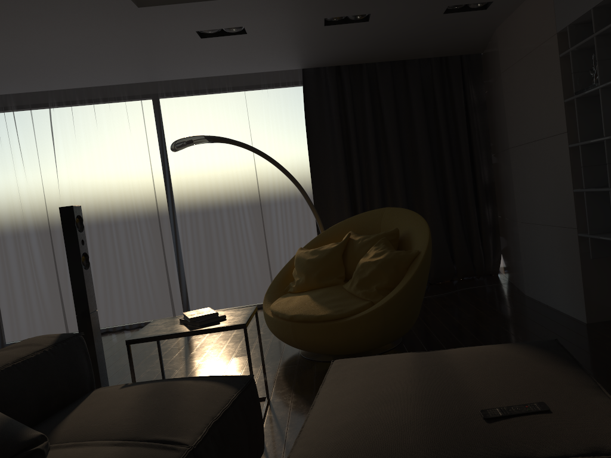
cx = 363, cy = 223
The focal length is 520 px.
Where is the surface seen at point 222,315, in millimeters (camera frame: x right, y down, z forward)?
(-762, 494, 2835)

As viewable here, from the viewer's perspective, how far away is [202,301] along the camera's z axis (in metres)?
5.79

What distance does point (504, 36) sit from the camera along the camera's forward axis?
15.3 ft

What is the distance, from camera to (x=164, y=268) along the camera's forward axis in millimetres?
5724

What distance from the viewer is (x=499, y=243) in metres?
6.07

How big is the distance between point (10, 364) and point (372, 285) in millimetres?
2146

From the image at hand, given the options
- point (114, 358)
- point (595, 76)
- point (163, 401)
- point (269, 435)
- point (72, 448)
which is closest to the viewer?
point (72, 448)

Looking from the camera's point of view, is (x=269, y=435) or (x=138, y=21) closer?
(x=269, y=435)

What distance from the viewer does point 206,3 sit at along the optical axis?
3.43m

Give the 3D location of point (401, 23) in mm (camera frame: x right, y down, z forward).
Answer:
(317, -1658, 4344)

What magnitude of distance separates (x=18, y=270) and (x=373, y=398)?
5.18 metres

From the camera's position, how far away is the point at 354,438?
1.59m

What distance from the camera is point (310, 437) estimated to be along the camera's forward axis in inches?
65.6

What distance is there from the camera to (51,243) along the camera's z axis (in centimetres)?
552

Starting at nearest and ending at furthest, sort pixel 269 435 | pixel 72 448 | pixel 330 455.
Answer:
pixel 330 455 → pixel 72 448 → pixel 269 435

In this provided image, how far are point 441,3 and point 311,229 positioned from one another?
290 centimetres

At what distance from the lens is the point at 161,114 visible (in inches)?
221

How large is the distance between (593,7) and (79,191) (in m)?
5.12

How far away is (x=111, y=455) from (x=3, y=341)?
4864mm

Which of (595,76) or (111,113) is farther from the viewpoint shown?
(111,113)

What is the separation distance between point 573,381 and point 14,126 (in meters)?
5.85

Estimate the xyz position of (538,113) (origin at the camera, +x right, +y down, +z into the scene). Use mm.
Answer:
(1396, -878, 4178)

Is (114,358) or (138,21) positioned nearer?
(138,21)
